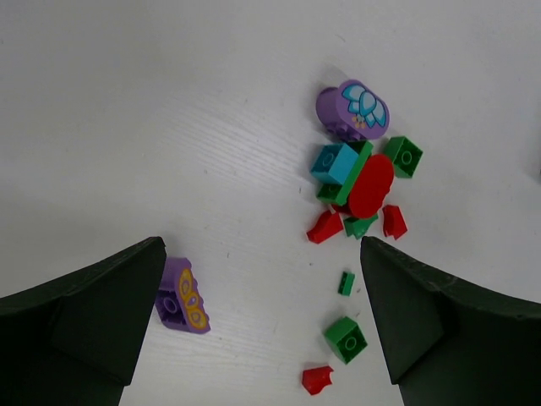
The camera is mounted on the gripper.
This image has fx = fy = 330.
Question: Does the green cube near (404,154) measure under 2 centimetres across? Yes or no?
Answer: no

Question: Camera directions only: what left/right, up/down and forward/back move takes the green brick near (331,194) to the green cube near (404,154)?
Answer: right 8.0 centimetres, up 4.2 centimetres and forward 3.5 centimetres

